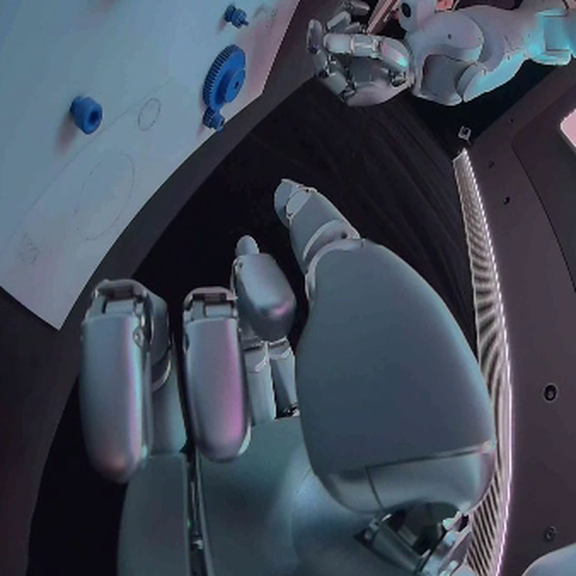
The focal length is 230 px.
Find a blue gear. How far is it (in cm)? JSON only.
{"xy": [225, 77], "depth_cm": 18.8}
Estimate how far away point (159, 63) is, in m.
0.112
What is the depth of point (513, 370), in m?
1.088
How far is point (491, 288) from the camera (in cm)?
148.2
